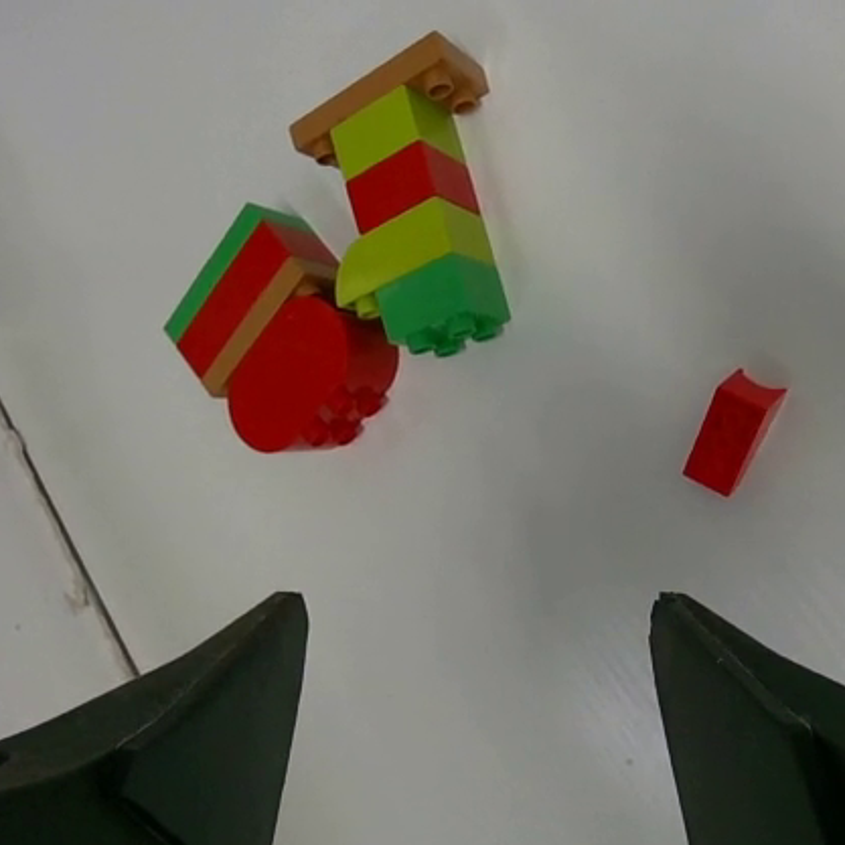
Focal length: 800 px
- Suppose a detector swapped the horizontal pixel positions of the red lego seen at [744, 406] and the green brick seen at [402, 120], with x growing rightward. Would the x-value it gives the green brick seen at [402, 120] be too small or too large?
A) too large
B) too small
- A
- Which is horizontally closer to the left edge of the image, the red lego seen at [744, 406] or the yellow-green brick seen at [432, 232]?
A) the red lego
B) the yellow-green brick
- B
